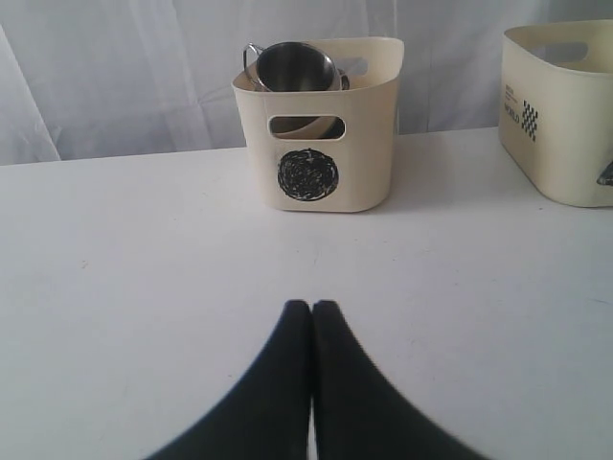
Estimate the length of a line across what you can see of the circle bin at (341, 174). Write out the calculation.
True size ≈ 15.7 cm
Edge pixels: (242, 125), (394, 125)
Size in pixels = 394 - 242 = 152 px
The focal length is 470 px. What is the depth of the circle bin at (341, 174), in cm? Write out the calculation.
Distance from the camera = focal length * true size / size in pixels = 470 * 15.7 / 152 = 48.5 cm
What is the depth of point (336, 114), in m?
0.451
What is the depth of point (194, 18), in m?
0.707
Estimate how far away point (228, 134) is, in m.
0.794
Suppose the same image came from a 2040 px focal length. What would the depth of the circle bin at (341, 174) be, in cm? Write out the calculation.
Distance from the camera = focal length * true size / size in pixels = 2040 * 15.7 / 152 = 210.7 cm
